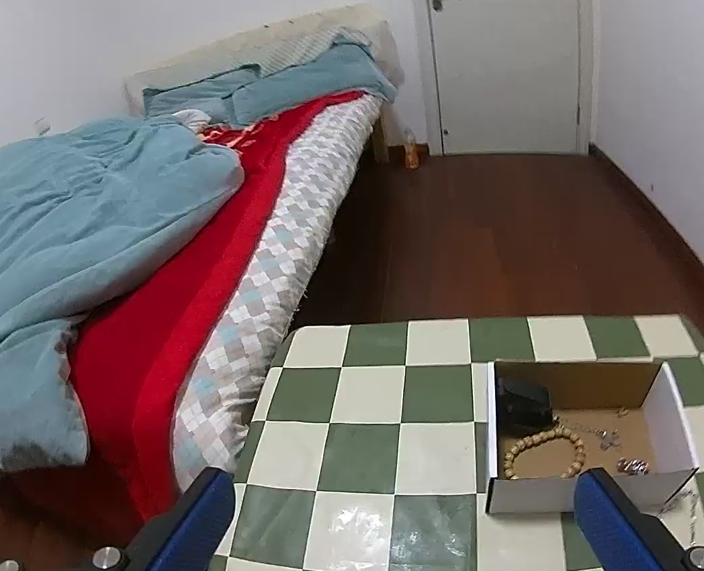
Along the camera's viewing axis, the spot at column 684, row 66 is 95 centimeters out.
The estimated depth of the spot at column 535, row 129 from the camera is 209 centimeters.
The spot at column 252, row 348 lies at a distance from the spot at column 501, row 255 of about 108 centimeters.
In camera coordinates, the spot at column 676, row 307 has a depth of 103 centimeters.
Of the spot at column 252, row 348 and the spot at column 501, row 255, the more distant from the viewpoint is the spot at column 501, row 255.
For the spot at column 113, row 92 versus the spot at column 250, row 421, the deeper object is the spot at column 113, row 92.
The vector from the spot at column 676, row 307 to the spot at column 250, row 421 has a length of 129 centimeters.
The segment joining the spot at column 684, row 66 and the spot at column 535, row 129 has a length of 115 centimeters.
